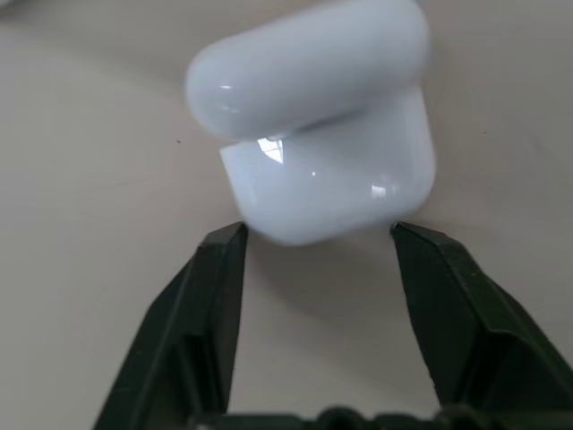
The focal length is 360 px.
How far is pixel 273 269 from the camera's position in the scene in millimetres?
96

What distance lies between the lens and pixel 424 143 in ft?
0.257

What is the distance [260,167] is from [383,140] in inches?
1.12

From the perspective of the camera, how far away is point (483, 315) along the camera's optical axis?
0.062 metres

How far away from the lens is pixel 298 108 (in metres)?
0.069

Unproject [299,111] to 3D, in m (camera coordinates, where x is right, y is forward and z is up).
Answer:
(0.003, 0.070, 0.021)

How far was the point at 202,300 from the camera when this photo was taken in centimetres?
6.6

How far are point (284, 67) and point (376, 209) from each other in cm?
3.8

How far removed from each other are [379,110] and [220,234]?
0.046m

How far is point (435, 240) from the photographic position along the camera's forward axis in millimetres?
79

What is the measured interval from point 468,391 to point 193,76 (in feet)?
0.265

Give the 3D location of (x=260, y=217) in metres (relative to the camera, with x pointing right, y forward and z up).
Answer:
(-0.007, 0.087, 0.000)

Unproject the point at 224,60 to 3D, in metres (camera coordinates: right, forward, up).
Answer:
(-0.012, 0.066, 0.030)

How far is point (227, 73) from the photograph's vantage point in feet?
0.215

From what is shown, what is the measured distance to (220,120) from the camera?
0.229 ft

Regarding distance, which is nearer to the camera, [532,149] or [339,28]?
[339,28]

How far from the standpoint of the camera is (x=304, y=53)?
64 mm

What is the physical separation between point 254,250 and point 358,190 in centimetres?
3.4
